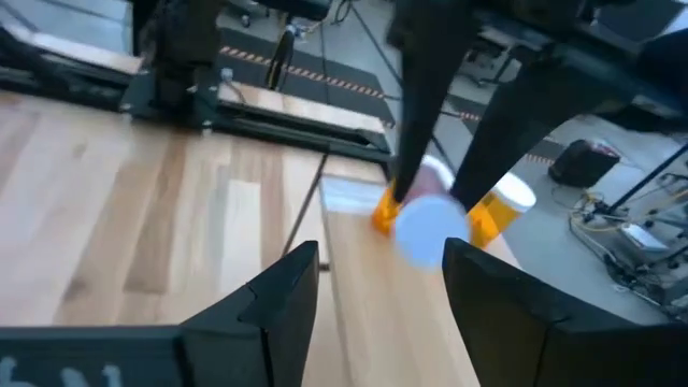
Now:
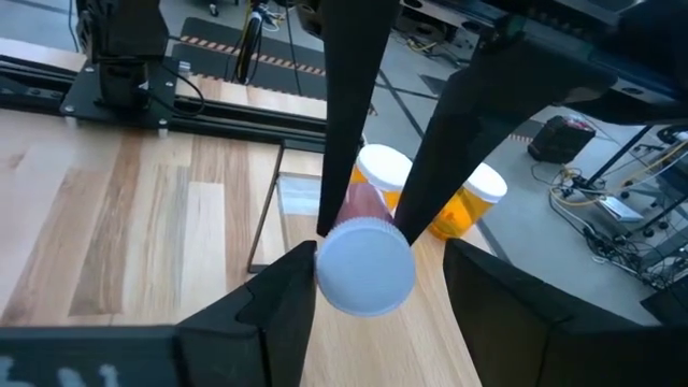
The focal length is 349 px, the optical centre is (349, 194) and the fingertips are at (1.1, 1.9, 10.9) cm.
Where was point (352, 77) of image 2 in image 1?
[430, 85]
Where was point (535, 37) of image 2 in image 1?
[575, 60]
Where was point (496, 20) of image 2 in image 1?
[542, 46]
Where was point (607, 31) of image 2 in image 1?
[631, 58]
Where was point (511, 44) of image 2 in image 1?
[555, 65]
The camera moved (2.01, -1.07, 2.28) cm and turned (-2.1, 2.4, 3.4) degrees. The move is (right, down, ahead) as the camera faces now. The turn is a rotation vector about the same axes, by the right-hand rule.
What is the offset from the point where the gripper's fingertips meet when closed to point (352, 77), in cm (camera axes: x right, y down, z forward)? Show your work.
Same point in image 1: (430, 85)
Lens distortion: small
Corrected for the turn = (430, 85) rotated by (2.1, -2.4, -3.4) degrees = (409, 68)
Shift in x = 409 - 352 = 57 px
Pixels from centre = 409 - 349 = 60 px
Depth = (focal length × move right - pixels from centre × move ahead) / shift = (349 × 2.01 - 60 × 2.28) / 57 = (701.49 - 136.8) / 57 = 564.69 / 57 = 9.9 cm
Right of the camera = (x - centre x) × depth / focal length = (352 - 349) × 9.9 / 349 = 0.1 cm
Down from the camera = (y - centre y) × depth / focal length = (77 - 194) × 9.9 / 349 = -3.3 cm
Offset = (right, down, depth) - fingertips = (0.1, -3.3, 9.9) - (1.1, 1.9, 10.9) = (-1.0, -5.2, -1.0) cm
Between the fingers? no
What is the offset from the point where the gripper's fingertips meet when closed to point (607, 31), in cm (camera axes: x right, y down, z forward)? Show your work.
Same point in image 1: (631, 58)
Lens distortion: small
Corrected for the turn = (631, 58) rotated by (2.1, -2.4, -3.4) degrees = (603, 32)
Shift in x = 603 - 607 = -4 px, too small to triangulate
Estimated depth ≈ 10.1 cm
Right of the camera ≈ 7.6 cm
Down from the camera ≈ -4.8 cm
Offset = (right, down, depth) - fingertips = (7.6, -4.8, 10.1) - (1.1, 1.9, 10.9) = (6.5, -6.7, -0.8) cm
Between the fingers? no
